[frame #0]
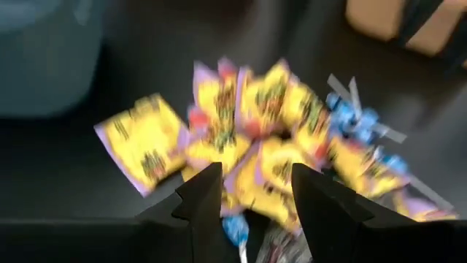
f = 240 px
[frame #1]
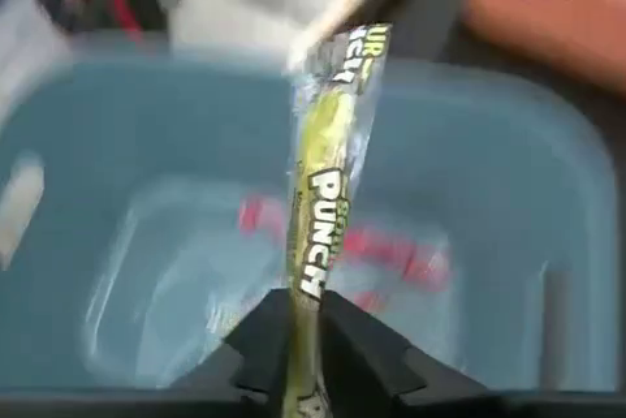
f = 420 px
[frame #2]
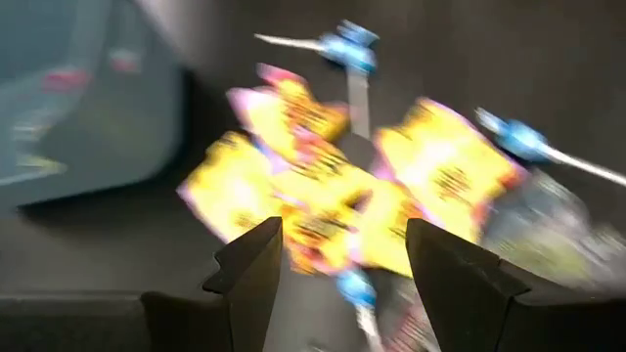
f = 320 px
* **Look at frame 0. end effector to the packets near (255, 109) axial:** 5.1 inches
